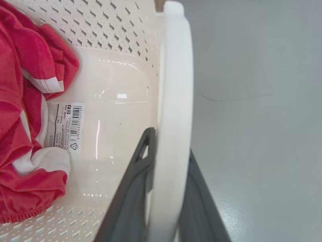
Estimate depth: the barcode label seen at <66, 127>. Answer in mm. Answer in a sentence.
The camera sees the barcode label seen at <66, 127> at a depth of 220mm.
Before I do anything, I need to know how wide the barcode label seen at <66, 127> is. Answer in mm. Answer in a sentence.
The width across the barcode label seen at <66, 127> works out to 39mm.
